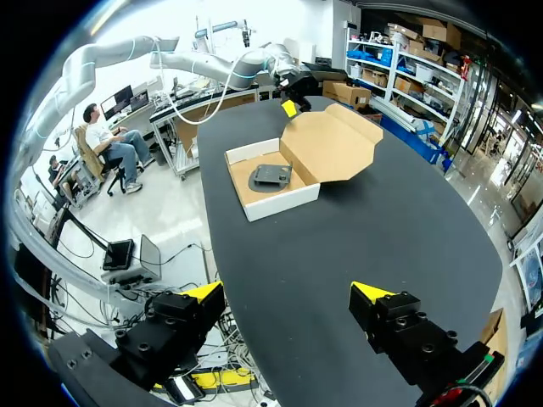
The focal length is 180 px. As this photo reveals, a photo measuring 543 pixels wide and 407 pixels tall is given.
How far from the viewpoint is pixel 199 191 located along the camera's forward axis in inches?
57.05

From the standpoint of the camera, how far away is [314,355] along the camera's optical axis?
0.19 metres

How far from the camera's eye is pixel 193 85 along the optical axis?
116.4 centimetres

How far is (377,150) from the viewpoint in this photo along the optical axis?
48.2cm

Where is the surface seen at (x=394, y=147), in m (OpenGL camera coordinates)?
(0.390, 0.248, -0.508)

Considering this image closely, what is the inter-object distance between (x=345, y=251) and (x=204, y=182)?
1.147 feet

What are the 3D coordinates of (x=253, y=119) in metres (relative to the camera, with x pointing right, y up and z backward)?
(-0.120, 0.376, -0.610)

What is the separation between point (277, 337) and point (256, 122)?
653 millimetres

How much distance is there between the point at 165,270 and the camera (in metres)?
0.91

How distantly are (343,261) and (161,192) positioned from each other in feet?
6.02

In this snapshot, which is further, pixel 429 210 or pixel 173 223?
pixel 173 223

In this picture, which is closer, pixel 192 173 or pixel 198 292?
pixel 198 292

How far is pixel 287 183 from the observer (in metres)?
0.36

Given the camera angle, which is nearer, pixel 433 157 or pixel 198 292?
pixel 198 292

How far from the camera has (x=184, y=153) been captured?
1.67m

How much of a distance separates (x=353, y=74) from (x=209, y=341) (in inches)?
159.05

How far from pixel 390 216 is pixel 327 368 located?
306 millimetres

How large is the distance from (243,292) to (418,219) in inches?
15.26

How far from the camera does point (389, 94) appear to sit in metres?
1.96

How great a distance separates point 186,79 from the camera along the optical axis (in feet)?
3.80

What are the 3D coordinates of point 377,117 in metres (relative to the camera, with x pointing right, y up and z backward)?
(1.241, 1.327, -1.864)

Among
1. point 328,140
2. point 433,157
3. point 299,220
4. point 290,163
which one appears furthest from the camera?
point 433,157

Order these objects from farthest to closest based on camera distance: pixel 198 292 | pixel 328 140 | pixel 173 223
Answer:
pixel 173 223 > pixel 328 140 > pixel 198 292
